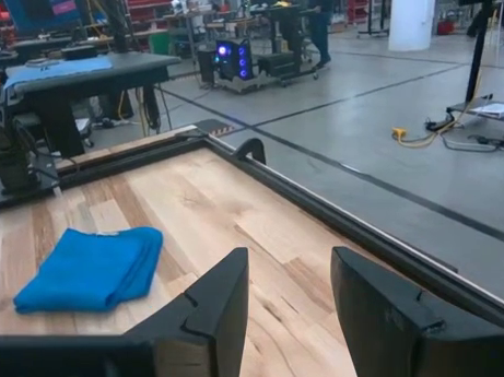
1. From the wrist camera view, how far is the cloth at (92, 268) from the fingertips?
About 39.5 cm.
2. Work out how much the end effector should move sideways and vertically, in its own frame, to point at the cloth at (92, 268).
21.2 cm left, then 17.8 cm down.
